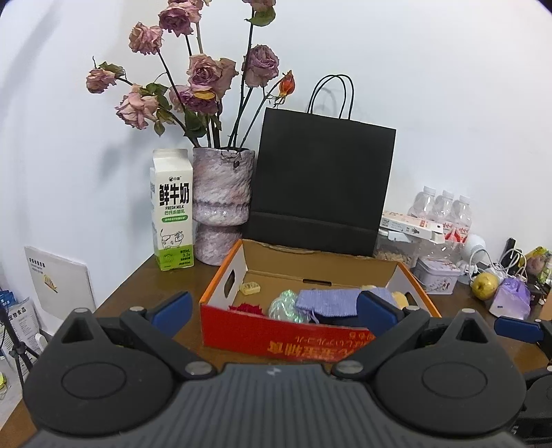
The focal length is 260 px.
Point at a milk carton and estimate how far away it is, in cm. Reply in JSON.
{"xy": [173, 214], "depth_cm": 44.8}
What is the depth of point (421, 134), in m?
0.520
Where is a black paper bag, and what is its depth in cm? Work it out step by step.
Pixel: (321, 186)
Endpoints: (308, 249), (331, 117)
Apparent size = sqrt((331 - 308)^2 + (249 - 117)^2) = 134 px
Physical size ≈ 25.5 cm
Distance = focal length * physical size / apparent size = 260 * 25.5 / 134 = 49.5 cm
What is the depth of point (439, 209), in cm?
55.8
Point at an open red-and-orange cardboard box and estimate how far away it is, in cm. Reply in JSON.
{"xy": [242, 331], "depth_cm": 28.7}
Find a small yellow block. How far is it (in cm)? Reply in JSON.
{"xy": [250, 288], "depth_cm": 44.1}
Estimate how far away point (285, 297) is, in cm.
35.6
